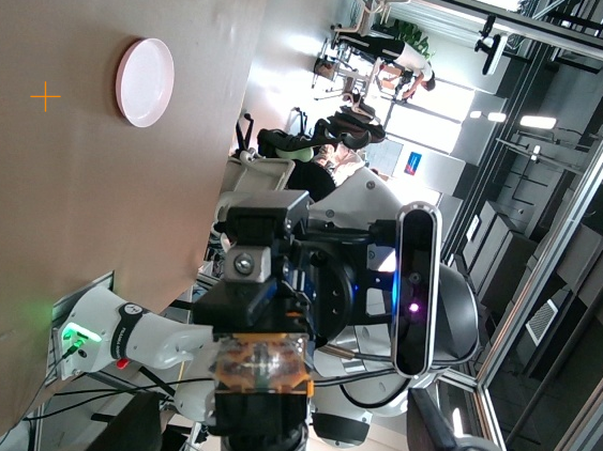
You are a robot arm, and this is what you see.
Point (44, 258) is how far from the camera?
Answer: 80.4 cm.
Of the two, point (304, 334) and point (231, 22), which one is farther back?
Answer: It would be point (231, 22).
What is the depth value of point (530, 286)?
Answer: Looks like 134.9 cm.
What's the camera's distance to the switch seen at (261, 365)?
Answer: Its depth is about 19.4 cm.
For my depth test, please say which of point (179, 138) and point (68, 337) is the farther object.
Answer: Point (179, 138).
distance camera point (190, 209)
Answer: Estimated at 139.9 cm.
